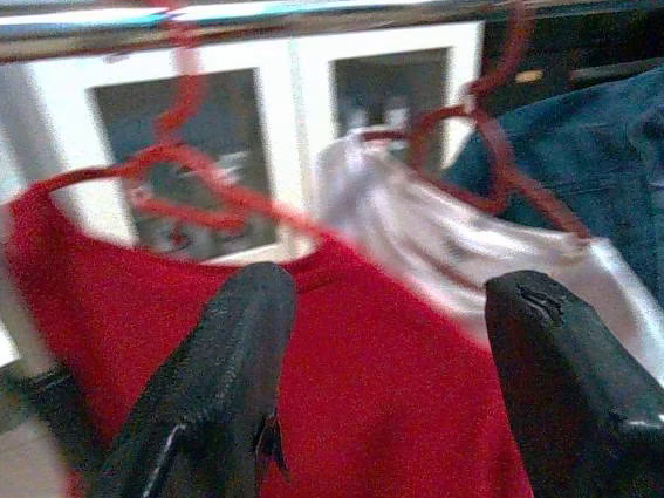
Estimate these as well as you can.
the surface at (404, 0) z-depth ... 10 in
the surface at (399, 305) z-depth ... 8 in
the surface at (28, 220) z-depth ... 10 in
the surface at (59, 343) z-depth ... 11 in
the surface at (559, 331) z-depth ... 3 in
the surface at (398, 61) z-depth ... 33 in
